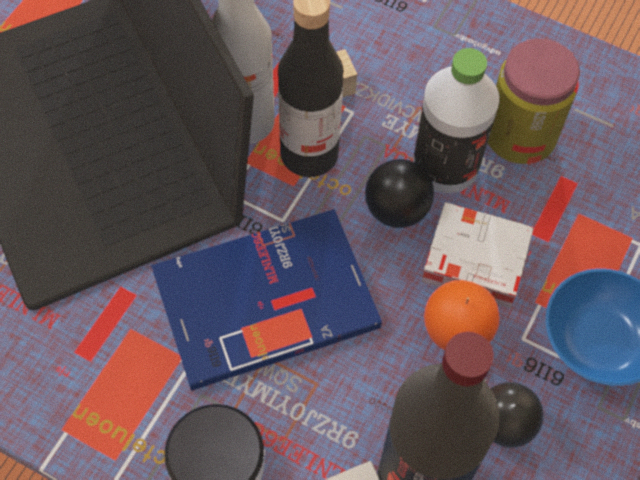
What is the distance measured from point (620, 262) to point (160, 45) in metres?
0.50

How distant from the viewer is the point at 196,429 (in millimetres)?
900

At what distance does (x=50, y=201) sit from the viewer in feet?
3.37

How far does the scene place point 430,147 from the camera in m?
1.00

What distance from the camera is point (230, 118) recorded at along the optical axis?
2.988ft

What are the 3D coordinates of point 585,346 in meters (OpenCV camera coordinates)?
(0.246, 0.099, 0.976)

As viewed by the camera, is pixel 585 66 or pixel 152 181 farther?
pixel 585 66

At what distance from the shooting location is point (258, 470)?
0.89 metres

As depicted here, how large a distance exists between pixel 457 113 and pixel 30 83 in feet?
1.48

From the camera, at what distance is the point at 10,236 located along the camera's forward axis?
101.0cm

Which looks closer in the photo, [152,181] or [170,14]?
[170,14]

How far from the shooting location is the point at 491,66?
1.13 meters

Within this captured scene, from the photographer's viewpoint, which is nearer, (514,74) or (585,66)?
(514,74)

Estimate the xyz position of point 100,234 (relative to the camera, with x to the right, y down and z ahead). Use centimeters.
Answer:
(-21.1, -0.5, 101.1)

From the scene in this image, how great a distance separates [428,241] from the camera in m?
1.03

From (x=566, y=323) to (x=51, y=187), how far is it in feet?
1.69

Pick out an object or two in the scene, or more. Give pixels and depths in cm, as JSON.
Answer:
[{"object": "jar", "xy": [533, 100], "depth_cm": 97.5}, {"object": "laptop", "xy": [116, 141], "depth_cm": 106.0}]

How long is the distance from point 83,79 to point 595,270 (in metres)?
0.55
